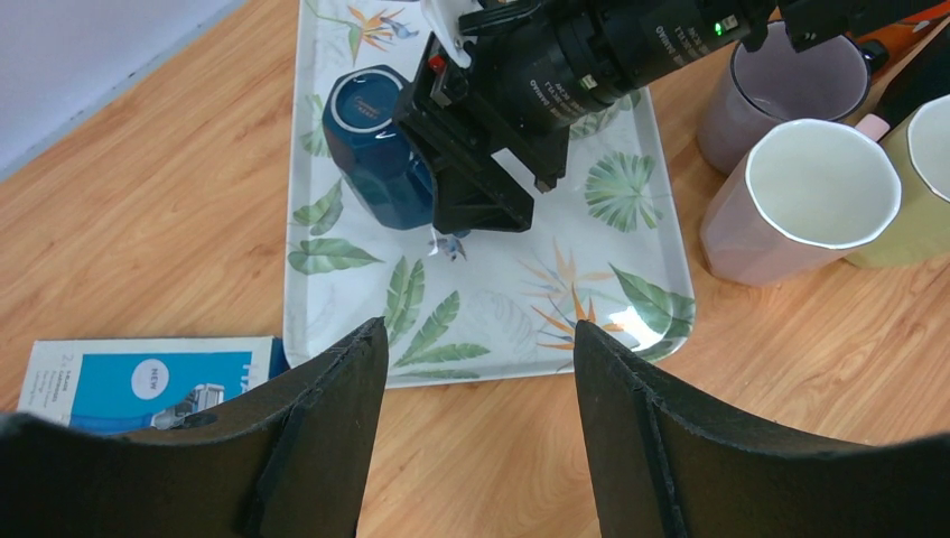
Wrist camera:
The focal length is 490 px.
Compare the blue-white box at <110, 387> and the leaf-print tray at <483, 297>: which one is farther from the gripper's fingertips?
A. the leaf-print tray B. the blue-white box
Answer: B.
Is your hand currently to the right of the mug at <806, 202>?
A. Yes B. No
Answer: B.
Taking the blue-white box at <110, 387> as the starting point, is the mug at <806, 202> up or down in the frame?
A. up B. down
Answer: A.
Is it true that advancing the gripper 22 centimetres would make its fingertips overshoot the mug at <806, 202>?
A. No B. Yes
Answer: B.
